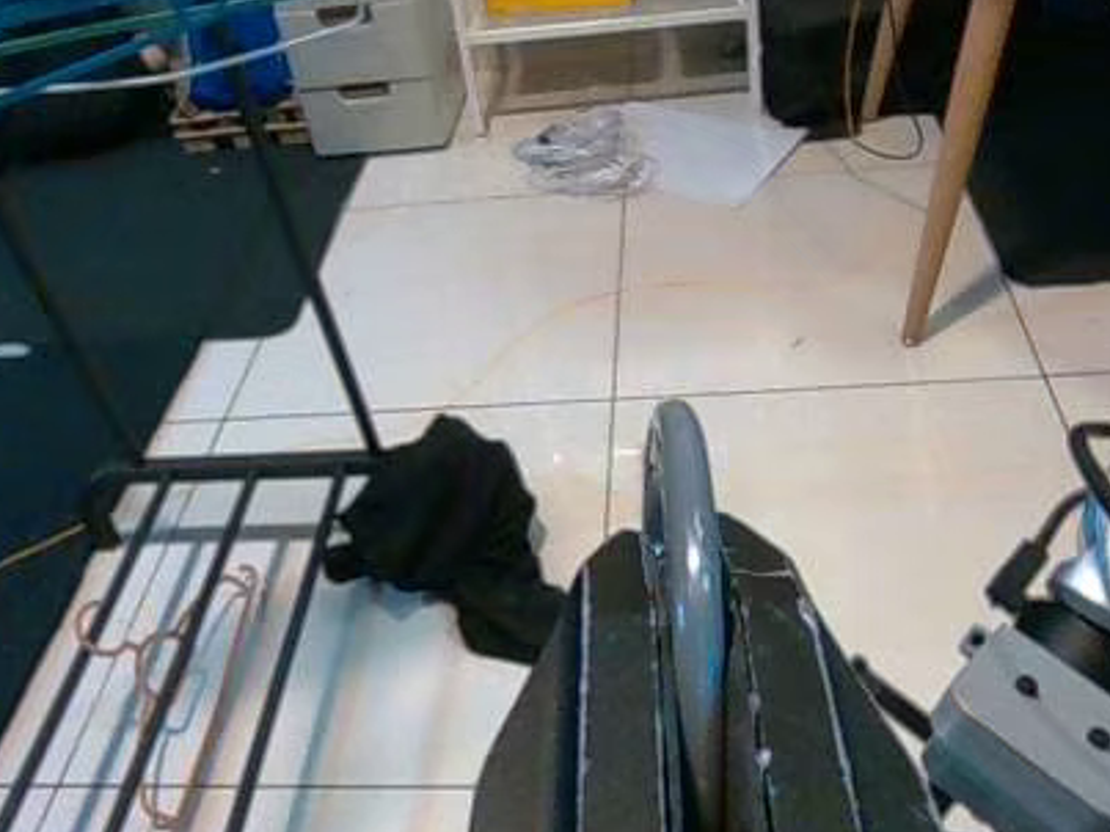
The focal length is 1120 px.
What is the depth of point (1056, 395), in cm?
139.7
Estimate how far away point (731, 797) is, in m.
0.075
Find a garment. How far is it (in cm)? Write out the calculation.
Position in the image: (439, 527)
Endpoints: (368, 486), (538, 571)
Size in pixels = √((538 − 368)² + (571 − 486)²) = 190 px
Physical size ≈ 20.9 cm
Depth = focal length × physical size ÷ size in pixels = 1120 × 20.9 ÷ 190 = 123.2 cm
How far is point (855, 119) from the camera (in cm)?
197.3
